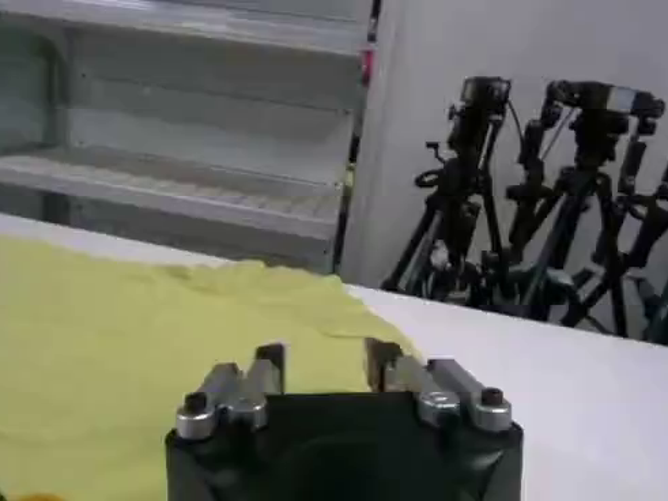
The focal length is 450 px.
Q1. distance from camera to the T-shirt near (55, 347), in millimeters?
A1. Its depth is about 289 mm.

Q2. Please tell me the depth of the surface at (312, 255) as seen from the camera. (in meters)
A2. Its depth is about 1.314 m.

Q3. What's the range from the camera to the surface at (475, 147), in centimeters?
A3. About 97.9 cm.

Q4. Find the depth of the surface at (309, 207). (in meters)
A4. Approximately 1.061 m.

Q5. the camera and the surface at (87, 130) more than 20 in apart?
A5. Yep

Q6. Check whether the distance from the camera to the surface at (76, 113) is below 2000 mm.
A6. Yep

